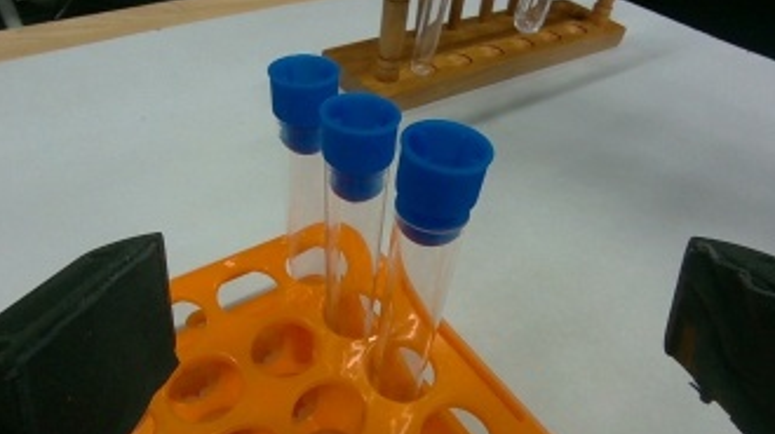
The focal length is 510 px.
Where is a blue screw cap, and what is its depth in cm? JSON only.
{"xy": [304, 76], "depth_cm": 11.7}
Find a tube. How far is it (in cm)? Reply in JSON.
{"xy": [445, 158], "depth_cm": 9.1}
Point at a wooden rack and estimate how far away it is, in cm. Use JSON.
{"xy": [487, 52], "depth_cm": 35.7}
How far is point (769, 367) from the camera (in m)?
0.066
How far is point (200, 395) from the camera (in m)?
0.134
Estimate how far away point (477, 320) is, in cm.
21.0
